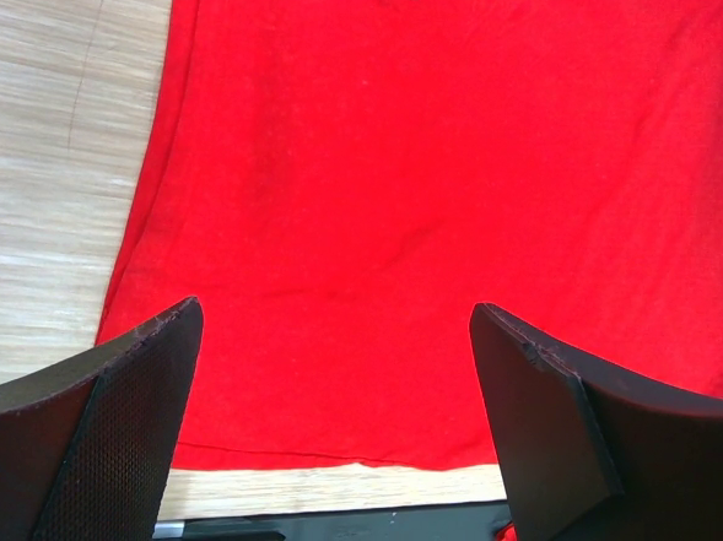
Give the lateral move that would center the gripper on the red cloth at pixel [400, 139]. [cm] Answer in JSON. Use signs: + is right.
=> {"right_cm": 3.8}
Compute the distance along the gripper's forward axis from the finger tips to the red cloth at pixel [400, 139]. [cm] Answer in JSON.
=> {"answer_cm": 18.0}
